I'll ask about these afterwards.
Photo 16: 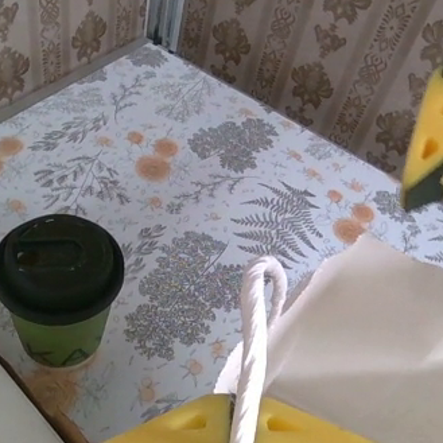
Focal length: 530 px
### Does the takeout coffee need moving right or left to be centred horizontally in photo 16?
right

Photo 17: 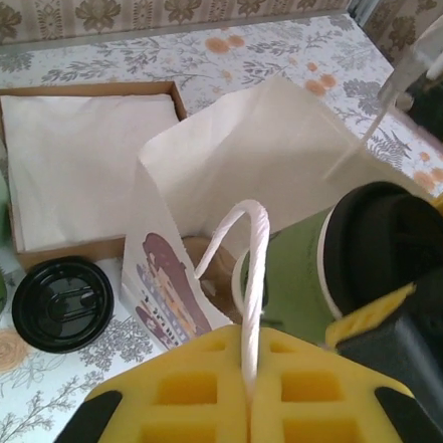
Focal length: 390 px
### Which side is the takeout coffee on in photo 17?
right

